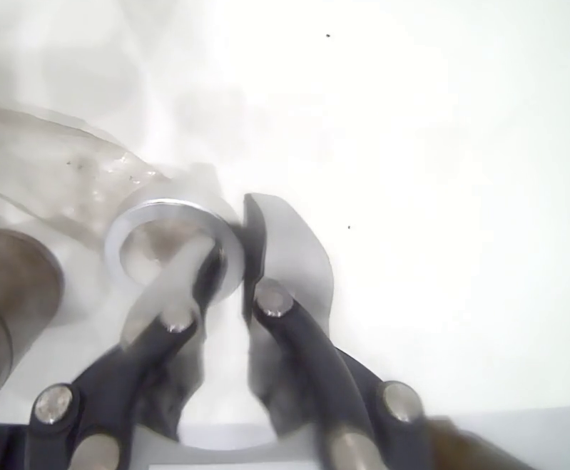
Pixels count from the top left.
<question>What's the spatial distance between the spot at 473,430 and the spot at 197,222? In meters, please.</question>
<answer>0.253 meters</answer>
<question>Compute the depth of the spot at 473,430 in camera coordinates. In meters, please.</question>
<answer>0.258 meters</answer>
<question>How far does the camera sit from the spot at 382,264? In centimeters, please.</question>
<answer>20.0 centimeters</answer>
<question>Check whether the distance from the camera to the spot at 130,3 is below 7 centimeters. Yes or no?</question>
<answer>no</answer>
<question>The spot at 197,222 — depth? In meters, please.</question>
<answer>0.133 meters</answer>
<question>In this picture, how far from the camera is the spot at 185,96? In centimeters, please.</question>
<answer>14.7 centimeters</answer>
